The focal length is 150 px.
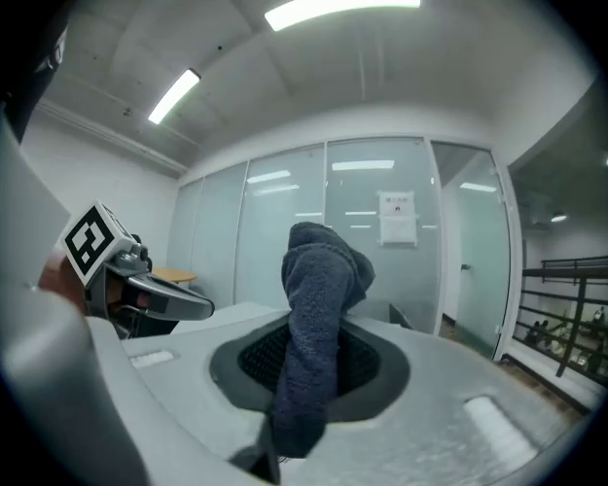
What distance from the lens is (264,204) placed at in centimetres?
172.8

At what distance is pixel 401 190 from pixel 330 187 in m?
0.71

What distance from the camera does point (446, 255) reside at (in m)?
1.01

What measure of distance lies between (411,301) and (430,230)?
2.179 feet

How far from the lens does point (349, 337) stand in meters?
0.07

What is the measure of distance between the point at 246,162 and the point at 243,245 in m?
1.23

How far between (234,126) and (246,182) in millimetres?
1465

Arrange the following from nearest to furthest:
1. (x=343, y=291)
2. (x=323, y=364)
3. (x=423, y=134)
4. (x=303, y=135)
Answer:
(x=323, y=364) < (x=343, y=291) < (x=423, y=134) < (x=303, y=135)

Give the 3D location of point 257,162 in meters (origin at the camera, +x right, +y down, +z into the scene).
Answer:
(-0.659, -1.118, 1.861)

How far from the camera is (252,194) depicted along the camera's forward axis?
71.40 inches

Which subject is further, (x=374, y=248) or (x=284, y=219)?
(x=284, y=219)

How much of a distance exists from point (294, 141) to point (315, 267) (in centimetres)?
206.8

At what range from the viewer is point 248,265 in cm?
171.2

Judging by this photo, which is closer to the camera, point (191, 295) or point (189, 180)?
point (191, 295)

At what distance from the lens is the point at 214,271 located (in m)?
1.92

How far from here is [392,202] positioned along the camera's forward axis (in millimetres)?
1218

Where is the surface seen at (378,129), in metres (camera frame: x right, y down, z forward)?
(0.845, -1.289, 1.306)

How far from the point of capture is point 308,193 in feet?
5.03

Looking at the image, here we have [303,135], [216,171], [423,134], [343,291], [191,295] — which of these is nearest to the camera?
[343,291]

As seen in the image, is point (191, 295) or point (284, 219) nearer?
point (191, 295)

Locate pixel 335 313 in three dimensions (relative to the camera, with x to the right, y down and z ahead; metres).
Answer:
(0.018, 0.041, 0.079)

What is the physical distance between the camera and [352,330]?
0.234 ft

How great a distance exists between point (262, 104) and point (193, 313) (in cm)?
319.9
